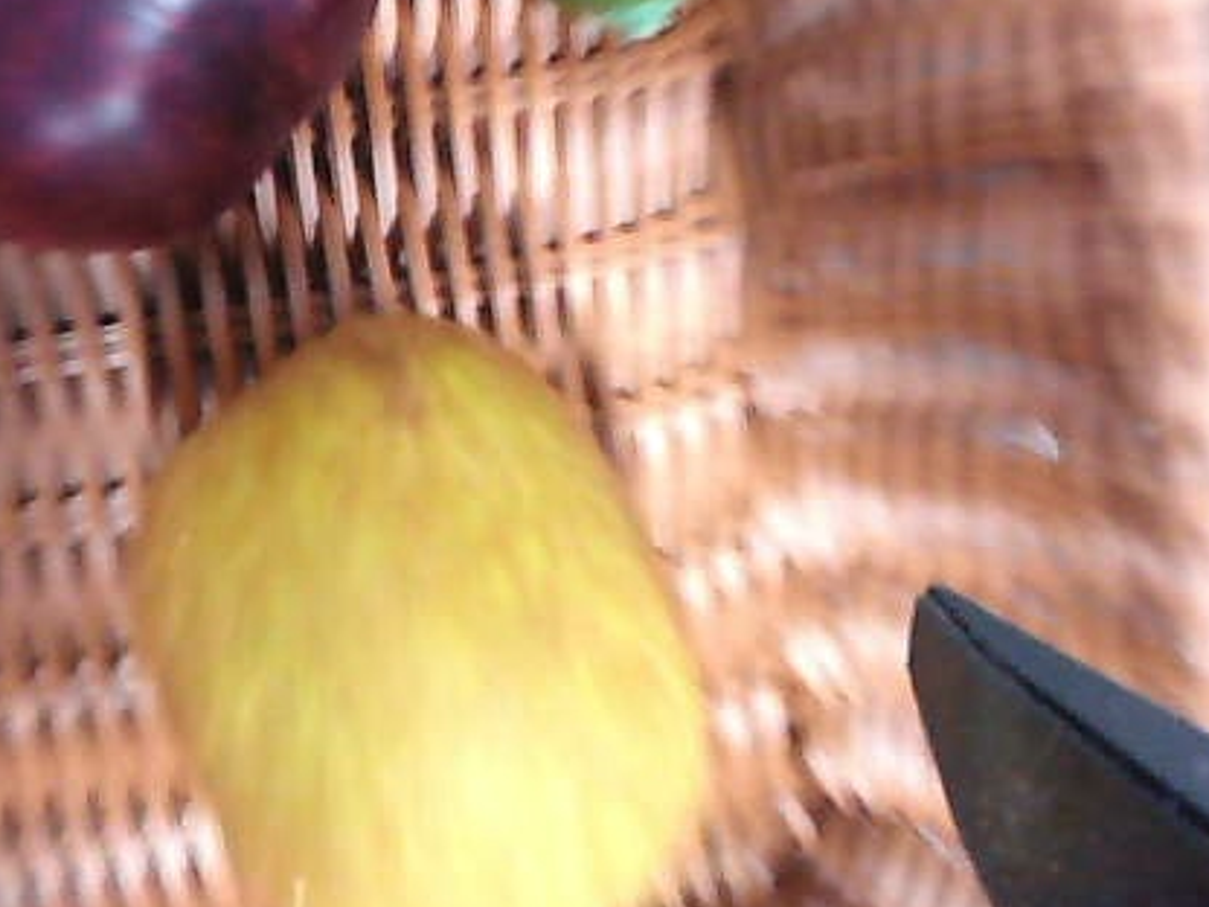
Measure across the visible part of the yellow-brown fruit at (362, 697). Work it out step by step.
Real size: about 5.4 cm
Edge pixels: (193, 778), (658, 558)
Apparent size = sqrt((658 - 193)^2 + (778 - 558)^2) = 514 px
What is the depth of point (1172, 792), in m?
0.086
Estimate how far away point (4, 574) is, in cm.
16.8
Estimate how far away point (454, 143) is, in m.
0.170
